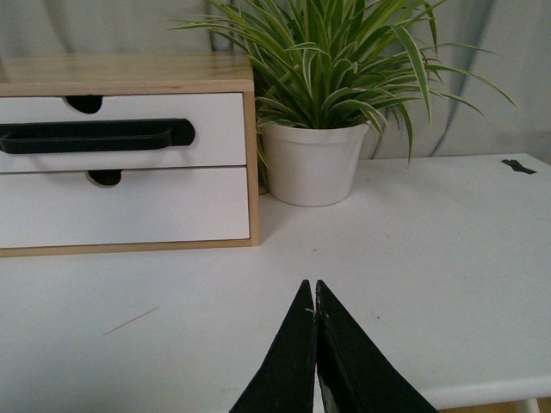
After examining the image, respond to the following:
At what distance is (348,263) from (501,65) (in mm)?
497

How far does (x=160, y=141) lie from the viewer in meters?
0.33

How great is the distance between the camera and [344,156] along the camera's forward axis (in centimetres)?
49.5

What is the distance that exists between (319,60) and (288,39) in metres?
0.04

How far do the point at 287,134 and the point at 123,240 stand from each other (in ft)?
0.83

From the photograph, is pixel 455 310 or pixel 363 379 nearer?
pixel 363 379

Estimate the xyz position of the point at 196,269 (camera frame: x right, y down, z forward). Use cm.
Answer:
(-9.6, 7.1, 41.4)

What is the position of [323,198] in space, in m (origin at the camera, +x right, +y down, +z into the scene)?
(0.074, -0.019, 0.534)

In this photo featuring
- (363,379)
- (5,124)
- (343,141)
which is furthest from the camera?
(343,141)

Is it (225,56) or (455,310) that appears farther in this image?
(225,56)

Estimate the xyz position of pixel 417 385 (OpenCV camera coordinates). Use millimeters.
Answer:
(119, 147, 285)

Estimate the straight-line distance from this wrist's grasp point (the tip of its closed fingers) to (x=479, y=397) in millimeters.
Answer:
277

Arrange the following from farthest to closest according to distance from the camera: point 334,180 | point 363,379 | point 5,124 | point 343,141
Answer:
point 334,180 > point 343,141 > point 5,124 > point 363,379

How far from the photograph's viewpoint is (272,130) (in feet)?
1.55

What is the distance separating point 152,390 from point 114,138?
0.760 ft

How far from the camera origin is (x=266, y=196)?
57.4cm

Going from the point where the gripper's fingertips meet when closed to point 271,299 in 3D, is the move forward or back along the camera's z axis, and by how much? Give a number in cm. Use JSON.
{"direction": "forward", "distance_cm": 27.2}

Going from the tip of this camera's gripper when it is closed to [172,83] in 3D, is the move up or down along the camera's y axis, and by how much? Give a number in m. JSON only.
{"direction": "up", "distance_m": 0.147}

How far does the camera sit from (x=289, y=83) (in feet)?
1.61

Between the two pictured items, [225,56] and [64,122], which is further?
[225,56]

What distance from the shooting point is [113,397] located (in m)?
0.28

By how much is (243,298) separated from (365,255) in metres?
0.17

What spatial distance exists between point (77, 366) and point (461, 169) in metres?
0.68

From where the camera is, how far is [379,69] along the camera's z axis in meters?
0.48

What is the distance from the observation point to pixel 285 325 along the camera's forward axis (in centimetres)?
7.8

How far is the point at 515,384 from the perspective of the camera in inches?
11.32

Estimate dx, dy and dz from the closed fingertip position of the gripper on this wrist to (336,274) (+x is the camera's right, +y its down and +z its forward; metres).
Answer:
(0.064, 0.054, 0.306)
